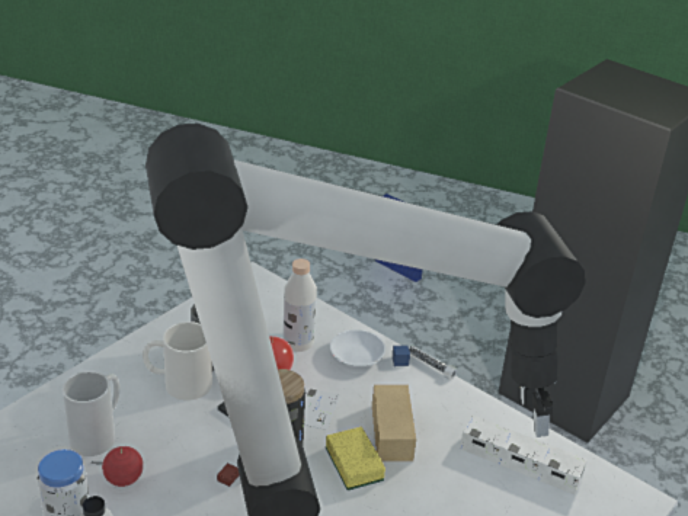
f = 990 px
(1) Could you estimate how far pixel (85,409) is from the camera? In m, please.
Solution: 1.50 m
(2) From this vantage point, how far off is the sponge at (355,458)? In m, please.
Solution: 1.55 m
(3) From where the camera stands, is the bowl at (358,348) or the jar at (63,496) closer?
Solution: the jar
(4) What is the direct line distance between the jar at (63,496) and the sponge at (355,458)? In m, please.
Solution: 0.44 m
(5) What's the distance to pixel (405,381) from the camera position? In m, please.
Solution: 1.74 m
